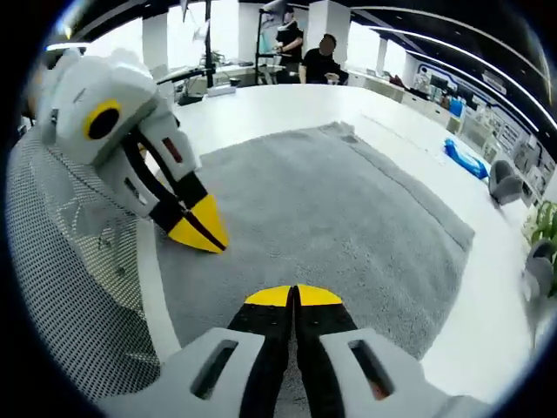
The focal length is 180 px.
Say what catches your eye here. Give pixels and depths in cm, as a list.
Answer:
- white worktop [287, 104]: 47.5 cm

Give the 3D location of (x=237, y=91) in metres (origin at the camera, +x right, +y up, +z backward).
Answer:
(-0.204, 0.437, -0.608)

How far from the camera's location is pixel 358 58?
3.839 metres

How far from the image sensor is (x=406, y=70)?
13.159ft

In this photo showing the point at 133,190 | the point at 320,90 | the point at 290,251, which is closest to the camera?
the point at 133,190

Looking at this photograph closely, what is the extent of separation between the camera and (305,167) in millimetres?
248

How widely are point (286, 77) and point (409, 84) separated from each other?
5.416 meters

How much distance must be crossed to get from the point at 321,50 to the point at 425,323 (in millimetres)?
2396

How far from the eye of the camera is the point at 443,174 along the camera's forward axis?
0.289 meters

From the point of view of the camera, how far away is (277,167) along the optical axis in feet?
0.800

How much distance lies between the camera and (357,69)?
4.068 m

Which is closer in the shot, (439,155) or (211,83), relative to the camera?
(439,155)

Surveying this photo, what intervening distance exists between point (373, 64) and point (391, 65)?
78.0 cm

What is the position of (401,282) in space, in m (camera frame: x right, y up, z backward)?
(0.105, -0.075, -0.137)

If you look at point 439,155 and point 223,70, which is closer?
point 439,155

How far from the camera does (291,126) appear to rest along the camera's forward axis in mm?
353

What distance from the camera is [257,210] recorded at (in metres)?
0.190

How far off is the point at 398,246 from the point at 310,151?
189 mm
